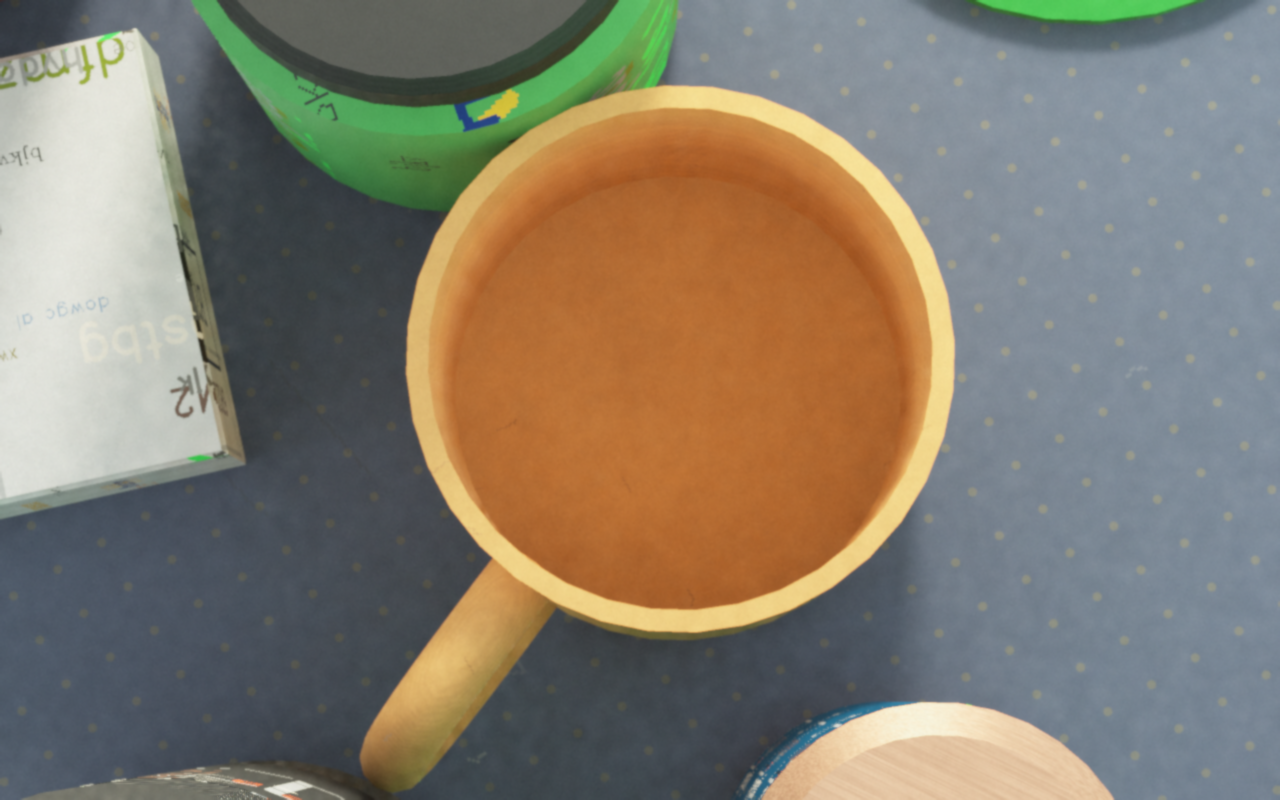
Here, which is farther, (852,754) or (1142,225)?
(1142,225)

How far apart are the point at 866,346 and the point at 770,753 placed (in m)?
0.074

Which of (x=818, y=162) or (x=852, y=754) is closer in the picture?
(x=852, y=754)

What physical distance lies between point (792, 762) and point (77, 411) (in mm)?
154

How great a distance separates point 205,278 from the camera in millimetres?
668

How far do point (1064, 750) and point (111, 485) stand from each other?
180 mm

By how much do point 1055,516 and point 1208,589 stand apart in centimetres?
2.7

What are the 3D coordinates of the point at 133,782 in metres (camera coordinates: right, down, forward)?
(-0.059, 0.044, 0.491)

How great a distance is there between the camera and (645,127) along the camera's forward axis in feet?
1.990

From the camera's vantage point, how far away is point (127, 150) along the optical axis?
642 mm

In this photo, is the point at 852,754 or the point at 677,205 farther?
the point at 677,205

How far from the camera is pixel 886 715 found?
53.5 cm

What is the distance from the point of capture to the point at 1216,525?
667 millimetres

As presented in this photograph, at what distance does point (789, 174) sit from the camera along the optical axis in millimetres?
631

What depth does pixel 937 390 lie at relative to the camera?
586 mm

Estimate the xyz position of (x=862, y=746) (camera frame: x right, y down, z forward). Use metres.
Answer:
(0.028, 0.044, 0.532)

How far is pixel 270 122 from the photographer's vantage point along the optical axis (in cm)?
67.2
